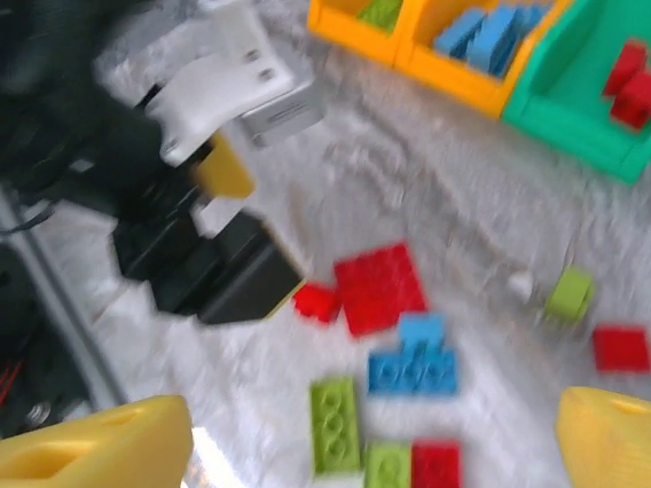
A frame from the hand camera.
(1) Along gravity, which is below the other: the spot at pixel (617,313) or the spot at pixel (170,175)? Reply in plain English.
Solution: The one that's lower is the spot at pixel (617,313).
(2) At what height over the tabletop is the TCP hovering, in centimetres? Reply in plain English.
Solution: The fingertips are 24.9 cm off the tabletop.
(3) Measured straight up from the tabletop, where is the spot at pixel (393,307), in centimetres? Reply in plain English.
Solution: The spot at pixel (393,307) is 1.9 cm above the tabletop.
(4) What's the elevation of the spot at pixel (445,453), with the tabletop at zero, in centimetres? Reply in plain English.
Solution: The spot at pixel (445,453) is 1.9 cm above the tabletop.
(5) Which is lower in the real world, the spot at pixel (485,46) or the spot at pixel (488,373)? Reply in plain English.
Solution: Of the spot at pixel (485,46) and the spot at pixel (488,373), the spot at pixel (488,373) is lower.
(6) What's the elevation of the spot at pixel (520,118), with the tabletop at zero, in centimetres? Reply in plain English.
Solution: The spot at pixel (520,118) is 3.5 cm above the tabletop.
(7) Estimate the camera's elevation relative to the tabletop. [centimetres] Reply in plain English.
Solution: The lens's height over the tabletop is 34.7 cm.
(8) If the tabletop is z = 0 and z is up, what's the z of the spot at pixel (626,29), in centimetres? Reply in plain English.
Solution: The spot at pixel (626,29) is 2.4 cm above the tabletop.
